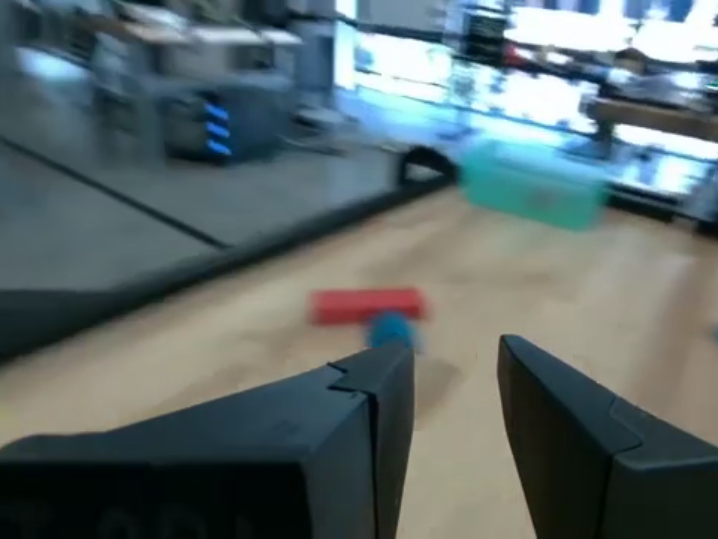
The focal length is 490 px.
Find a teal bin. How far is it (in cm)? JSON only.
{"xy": [530, 181], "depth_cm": 60.2}
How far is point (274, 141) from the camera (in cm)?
379.7
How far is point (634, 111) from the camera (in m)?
1.825
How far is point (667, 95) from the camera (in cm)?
186.5
